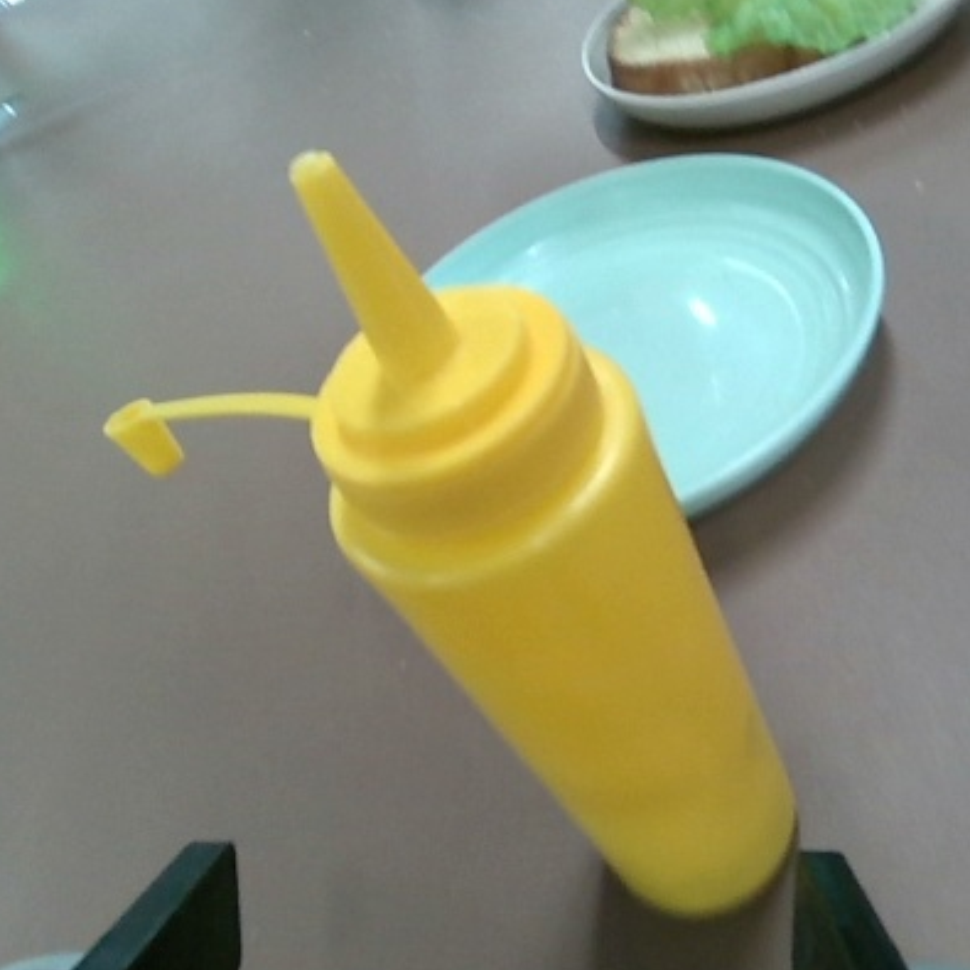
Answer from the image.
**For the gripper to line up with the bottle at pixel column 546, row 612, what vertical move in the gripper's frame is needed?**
0.052 m up

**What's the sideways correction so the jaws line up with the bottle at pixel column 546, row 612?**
0.005 m to the right

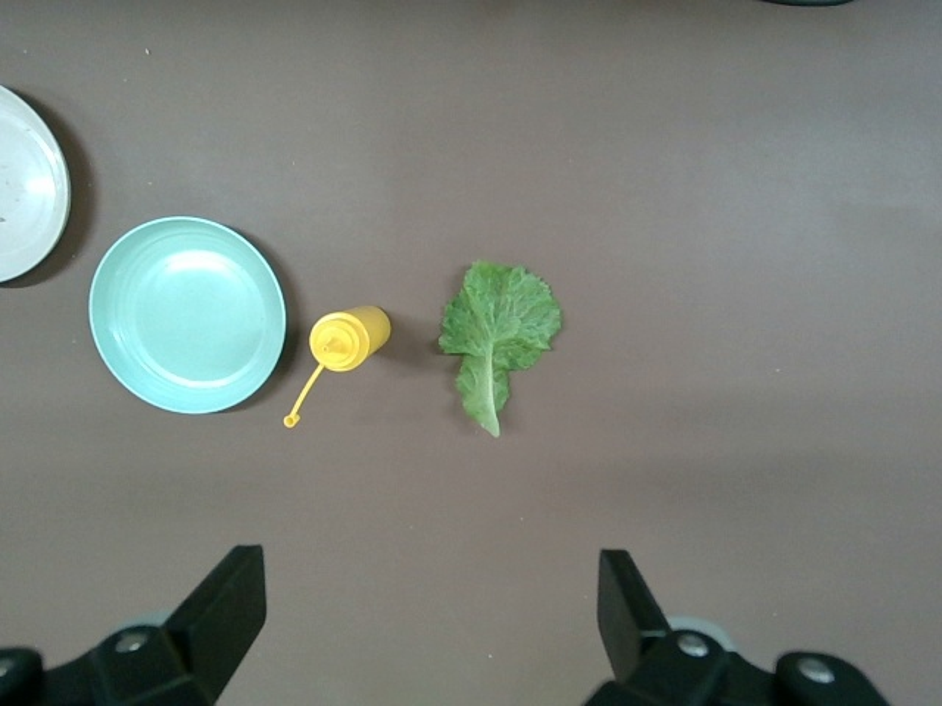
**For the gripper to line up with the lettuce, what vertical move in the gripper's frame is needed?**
0.036 m up

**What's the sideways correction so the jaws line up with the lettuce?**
0.040 m to the right

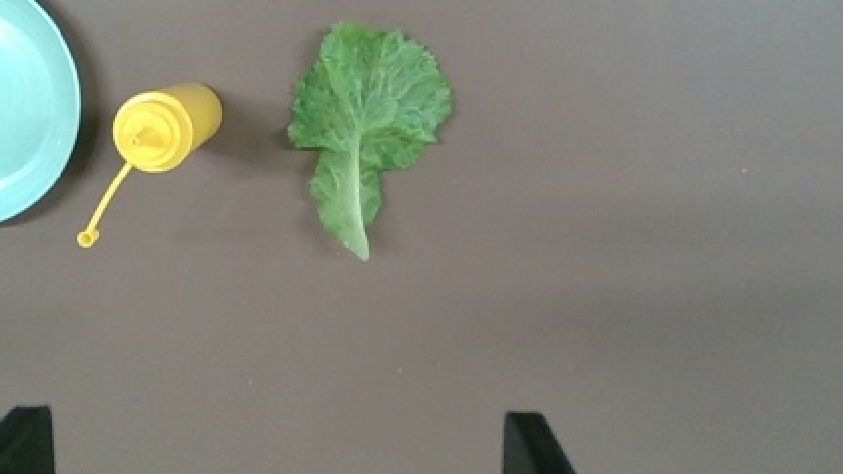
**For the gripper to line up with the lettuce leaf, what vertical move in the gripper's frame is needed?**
0.036 m up

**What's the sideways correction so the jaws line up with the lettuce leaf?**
0.040 m to the right

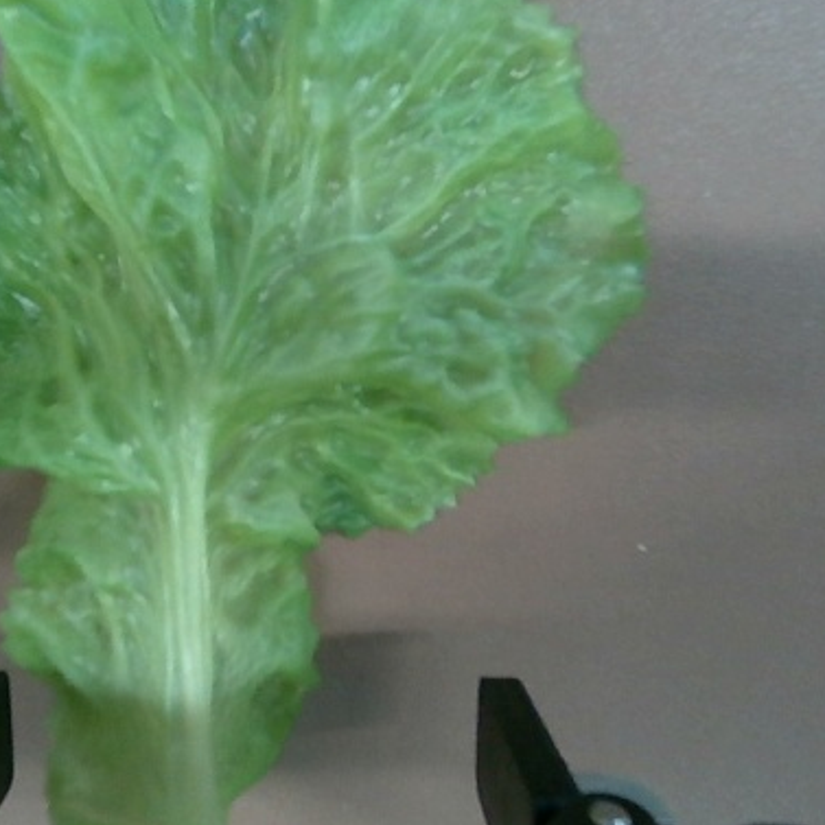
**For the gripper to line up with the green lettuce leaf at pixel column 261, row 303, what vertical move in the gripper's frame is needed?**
0.077 m up

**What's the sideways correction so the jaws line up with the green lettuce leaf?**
0.004 m to the right

